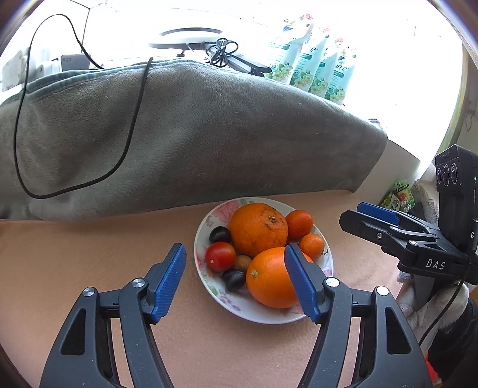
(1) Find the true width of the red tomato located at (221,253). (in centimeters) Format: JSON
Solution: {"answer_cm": 3.1}
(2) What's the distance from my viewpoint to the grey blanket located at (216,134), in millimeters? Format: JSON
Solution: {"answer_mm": 181}
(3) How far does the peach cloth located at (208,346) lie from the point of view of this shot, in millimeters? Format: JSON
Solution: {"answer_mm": 137}
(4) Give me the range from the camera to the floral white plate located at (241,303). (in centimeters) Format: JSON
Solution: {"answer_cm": 16.3}
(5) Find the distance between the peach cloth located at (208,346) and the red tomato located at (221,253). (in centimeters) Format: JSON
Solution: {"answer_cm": 10.2}
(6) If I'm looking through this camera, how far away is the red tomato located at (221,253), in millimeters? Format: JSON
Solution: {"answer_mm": 178}
